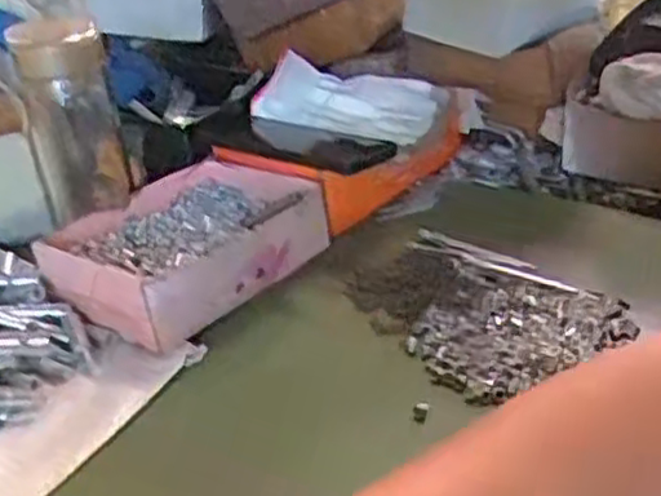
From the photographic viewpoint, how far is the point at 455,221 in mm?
694

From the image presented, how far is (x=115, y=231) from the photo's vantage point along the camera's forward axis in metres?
0.670

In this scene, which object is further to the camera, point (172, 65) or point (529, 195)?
point (172, 65)

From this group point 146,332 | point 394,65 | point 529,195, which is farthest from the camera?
point 394,65

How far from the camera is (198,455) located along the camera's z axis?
1.689 feet

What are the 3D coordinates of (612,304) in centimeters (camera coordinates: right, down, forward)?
(18.7, 3.7, 56.2)

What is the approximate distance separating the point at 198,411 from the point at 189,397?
12 mm

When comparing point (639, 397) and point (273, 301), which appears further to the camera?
point (273, 301)

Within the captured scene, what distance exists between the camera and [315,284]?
63.4cm

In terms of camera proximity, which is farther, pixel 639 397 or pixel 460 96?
pixel 460 96

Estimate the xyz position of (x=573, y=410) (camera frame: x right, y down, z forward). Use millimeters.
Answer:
(90, 60, 315)

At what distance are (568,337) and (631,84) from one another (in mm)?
244

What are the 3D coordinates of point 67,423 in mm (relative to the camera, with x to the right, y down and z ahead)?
(-158, 105, 526)

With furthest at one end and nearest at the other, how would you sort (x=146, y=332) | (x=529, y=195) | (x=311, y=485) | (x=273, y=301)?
(x=529, y=195) → (x=273, y=301) → (x=146, y=332) → (x=311, y=485)

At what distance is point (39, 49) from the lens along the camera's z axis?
62.1 cm

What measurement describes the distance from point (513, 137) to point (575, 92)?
0.226 ft

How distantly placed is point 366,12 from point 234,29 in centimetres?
12.7

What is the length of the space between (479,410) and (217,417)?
161 millimetres

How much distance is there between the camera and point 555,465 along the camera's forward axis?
309mm

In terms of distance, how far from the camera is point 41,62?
0.625 meters

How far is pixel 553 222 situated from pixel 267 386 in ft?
0.885

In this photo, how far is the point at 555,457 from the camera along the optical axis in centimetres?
31.1

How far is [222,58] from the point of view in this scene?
0.843 metres
